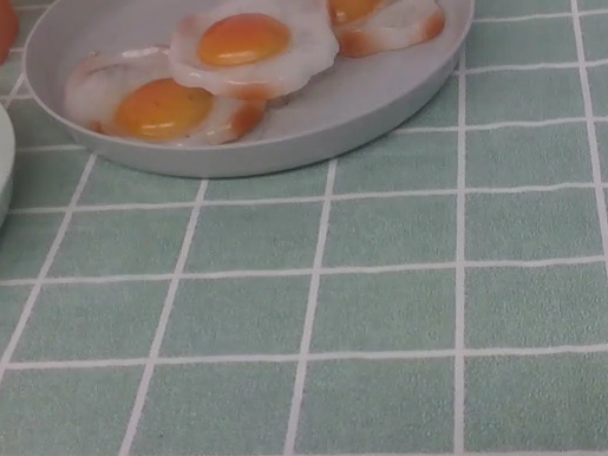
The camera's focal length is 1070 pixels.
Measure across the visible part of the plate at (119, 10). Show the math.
Real size: about 18.3 cm
Opposite edges: (24, 70), (469, 29)
Apparent size = sqrt((469 - 24)^2 + (70 - 29)^2) = 447 px
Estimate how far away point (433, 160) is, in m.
0.396
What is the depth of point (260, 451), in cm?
30.3
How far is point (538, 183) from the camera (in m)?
0.378
